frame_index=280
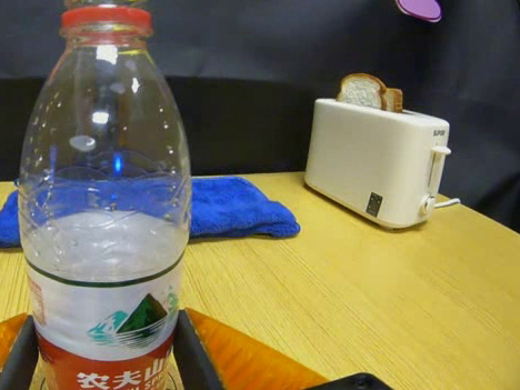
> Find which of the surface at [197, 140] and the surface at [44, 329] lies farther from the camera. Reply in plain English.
Comparing the surface at [197, 140] with the surface at [44, 329], the object at greater depth is the surface at [197, 140].
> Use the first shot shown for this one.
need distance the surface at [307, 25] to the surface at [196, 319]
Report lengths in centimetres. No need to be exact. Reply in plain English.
The surface at [307, 25] and the surface at [196, 319] are 52 centimetres apart.
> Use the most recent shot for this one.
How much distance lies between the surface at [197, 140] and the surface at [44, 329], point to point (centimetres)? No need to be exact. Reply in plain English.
The distance from the surface at [197, 140] to the surface at [44, 329] is 43 centimetres.
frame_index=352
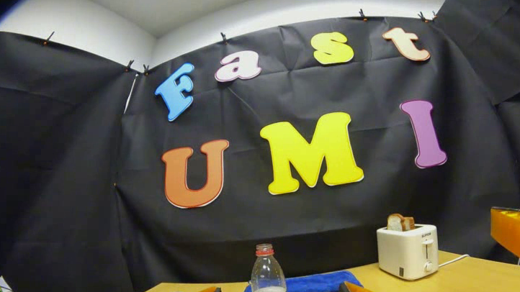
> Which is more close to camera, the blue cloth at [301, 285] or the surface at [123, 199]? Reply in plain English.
Comparing the blue cloth at [301, 285] with the surface at [123, 199], the nearer to the camera is the blue cloth at [301, 285].
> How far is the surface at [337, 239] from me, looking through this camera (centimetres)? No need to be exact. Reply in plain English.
The distance between the lens and the surface at [337, 239] is 64 centimetres.
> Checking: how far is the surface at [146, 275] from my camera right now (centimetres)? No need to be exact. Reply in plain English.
The surface at [146, 275] has a depth from the camera of 73 centimetres.
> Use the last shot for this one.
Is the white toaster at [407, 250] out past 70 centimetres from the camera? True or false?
False.
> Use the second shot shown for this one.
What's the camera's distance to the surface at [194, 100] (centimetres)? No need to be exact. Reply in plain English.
The camera depth at the surface at [194, 100] is 103 centimetres.
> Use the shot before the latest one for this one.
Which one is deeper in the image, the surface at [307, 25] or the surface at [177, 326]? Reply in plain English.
Of the two, the surface at [177, 326] and the surface at [307, 25], the farther is the surface at [307, 25].
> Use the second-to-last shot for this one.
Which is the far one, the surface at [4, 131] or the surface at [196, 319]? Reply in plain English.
Checking the surface at [4, 131] against the surface at [196, 319], the farther from the camera turns out to be the surface at [4, 131].
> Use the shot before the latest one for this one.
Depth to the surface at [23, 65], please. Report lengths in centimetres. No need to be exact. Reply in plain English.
The surface at [23, 65] has a depth from the camera of 36 centimetres.
